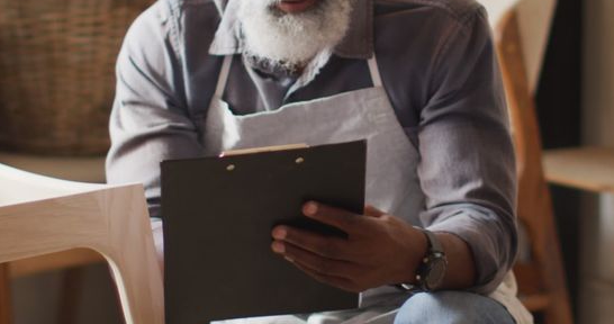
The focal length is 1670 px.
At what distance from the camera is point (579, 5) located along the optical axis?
11.3ft

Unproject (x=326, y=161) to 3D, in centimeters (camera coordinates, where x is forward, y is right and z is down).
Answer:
(175, 2, 0)

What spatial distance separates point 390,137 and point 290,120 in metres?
0.12

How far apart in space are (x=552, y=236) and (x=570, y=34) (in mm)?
573

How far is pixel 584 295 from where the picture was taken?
3.60 m

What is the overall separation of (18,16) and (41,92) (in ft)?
0.49

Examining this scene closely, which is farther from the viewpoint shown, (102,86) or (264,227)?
(102,86)

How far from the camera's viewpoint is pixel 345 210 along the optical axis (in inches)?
70.5

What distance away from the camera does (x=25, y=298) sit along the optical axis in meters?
3.53

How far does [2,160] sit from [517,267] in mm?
974

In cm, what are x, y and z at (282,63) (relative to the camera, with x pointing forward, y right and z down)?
(206, -3, -12)

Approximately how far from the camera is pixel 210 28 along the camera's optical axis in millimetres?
2088

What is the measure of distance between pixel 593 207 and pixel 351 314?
63.6 inches

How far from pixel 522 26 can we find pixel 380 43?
97 cm

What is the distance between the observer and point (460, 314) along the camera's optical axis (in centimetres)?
184

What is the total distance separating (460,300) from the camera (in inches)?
73.3

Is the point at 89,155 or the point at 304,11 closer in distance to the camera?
the point at 304,11

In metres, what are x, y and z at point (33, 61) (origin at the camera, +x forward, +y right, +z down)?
(3.10, -0.51, -0.19)

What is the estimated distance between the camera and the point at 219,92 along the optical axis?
2.08m

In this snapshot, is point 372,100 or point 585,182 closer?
point 372,100

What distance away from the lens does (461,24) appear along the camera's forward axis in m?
2.05
